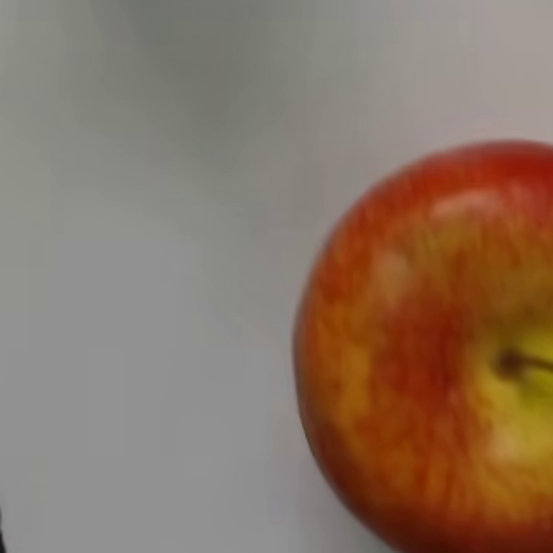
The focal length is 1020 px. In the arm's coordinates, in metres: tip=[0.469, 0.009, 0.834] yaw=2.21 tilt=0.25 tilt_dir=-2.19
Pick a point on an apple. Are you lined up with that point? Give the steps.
Apple: pixel (508, 358)
Going straight down, the gripper lands at: (423, 357)
Offset right in the image: about 0.015 m
Offset up in the image: about -0.002 m
Image right, in the arm's axes = (cos(yaw), sin(yaw)) = (cos(2.21), sin(2.21)) = (-0.597, 0.803)
Image up, in the arm's axes = (-sin(yaw), cos(yaw)) = (-0.803, -0.597)
Move = offset right * image right + offset up * image up = 0.015 * (-0.597, 0.803) + (-0.002) * (-0.803, -0.597) = (-0.007, 0.013) m
Target = tip + move = (0.469, 0.009) + (-0.007, 0.013) = (0.462, 0.022) m
Length of the move = sqrt((-0.007)^2 + 0.013^2) = 0.015 m
Lined up (within 0.02 m)? 0.015 < 0.02, so yes
